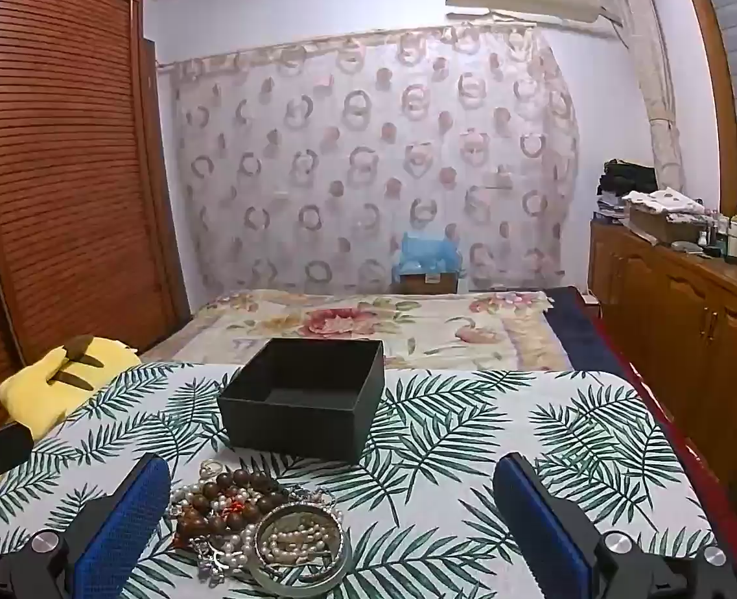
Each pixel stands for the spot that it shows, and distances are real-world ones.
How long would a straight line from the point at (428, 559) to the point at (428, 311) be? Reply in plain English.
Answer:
Approximately 1.2 meters.
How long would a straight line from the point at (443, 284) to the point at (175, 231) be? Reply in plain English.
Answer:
Approximately 1.6 meters.
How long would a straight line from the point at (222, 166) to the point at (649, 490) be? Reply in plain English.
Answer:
Approximately 2.4 meters.
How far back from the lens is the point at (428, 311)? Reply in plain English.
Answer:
About 1.4 meters.
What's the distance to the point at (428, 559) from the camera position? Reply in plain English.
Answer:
I'd say 0.2 meters.
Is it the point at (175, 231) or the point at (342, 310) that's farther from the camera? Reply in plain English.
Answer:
The more distant is the point at (175, 231).
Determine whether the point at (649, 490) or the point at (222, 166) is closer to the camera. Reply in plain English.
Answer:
The point at (649, 490), I think.
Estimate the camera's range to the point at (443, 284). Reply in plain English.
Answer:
I'd estimate 2.0 meters.
